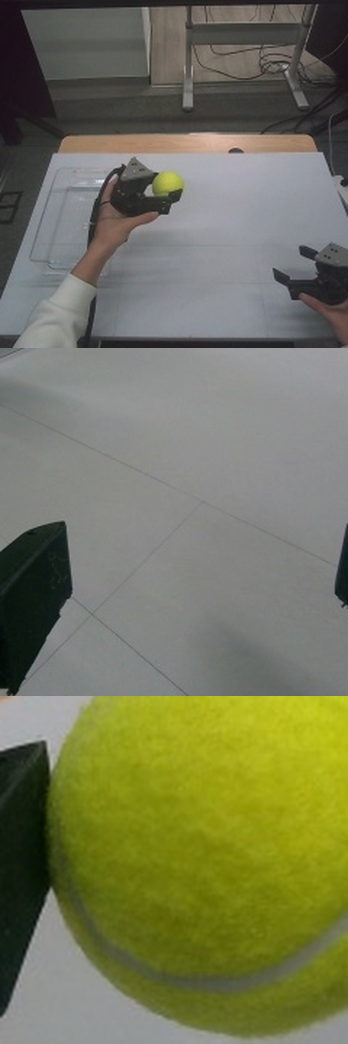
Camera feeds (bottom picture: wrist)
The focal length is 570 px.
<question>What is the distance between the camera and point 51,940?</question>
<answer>The camera sees point 51,940 at a depth of 0.265 metres.</answer>
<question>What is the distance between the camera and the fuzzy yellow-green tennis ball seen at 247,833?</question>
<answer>The camera sees the fuzzy yellow-green tennis ball seen at 247,833 at a depth of 0.064 metres.</answer>
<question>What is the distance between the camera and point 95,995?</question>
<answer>The camera sees point 95,995 at a depth of 0.251 metres.</answer>
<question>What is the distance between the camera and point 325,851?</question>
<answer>The camera sees point 325,851 at a depth of 0.065 metres.</answer>
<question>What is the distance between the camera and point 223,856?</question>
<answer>The camera sees point 223,856 at a depth of 0.065 metres.</answer>
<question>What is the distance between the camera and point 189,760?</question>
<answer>The camera sees point 189,760 at a depth of 0.066 metres.</answer>
